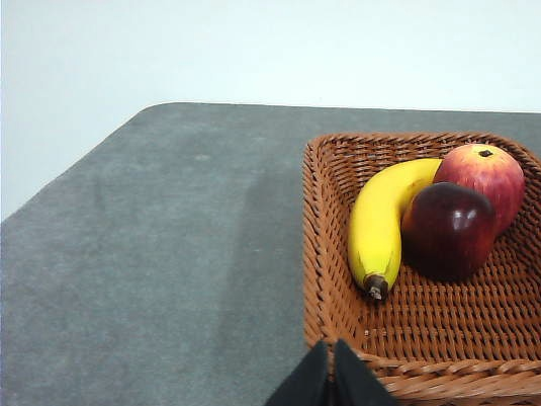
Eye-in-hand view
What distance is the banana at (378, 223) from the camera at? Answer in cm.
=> 31.6 centimetres
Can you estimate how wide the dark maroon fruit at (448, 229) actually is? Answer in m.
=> 0.061 metres
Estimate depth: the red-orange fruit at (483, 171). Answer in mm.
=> 340 millimetres
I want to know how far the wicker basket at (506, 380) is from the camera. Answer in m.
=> 0.191 metres
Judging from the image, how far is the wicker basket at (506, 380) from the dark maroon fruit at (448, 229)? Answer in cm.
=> 12.9 centimetres
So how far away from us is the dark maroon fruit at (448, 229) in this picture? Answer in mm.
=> 302 millimetres
